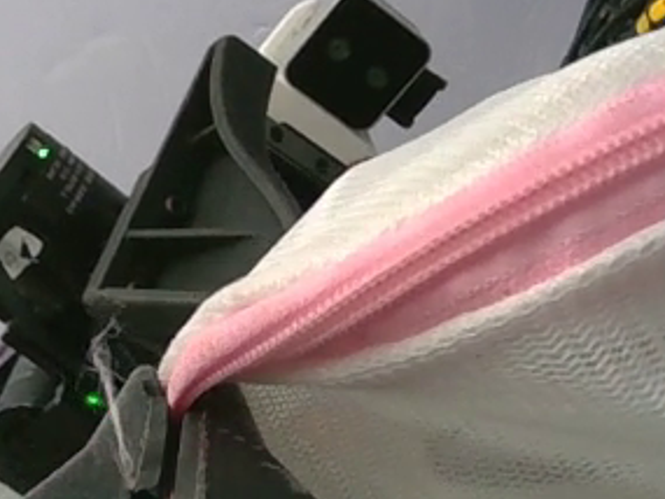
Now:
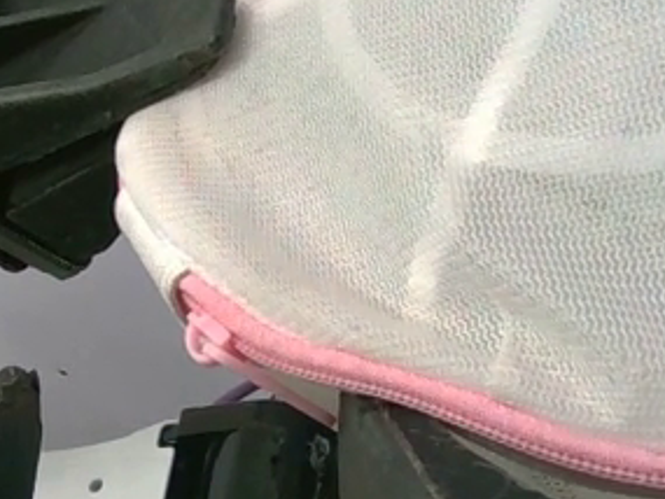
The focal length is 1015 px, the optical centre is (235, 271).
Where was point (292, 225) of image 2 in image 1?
moved
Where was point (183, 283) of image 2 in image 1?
moved
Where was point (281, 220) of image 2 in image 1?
moved
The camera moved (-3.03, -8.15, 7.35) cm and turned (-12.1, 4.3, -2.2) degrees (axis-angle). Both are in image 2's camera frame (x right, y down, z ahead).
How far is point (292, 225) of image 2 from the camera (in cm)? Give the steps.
Same point in image 1: it moved, so can't triangulate
Depth by eye ≈ 14.0 cm
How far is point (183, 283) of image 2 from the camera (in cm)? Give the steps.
Same point in image 1: it moved, so can't triangulate
Depth by eye ≈ 14.3 cm
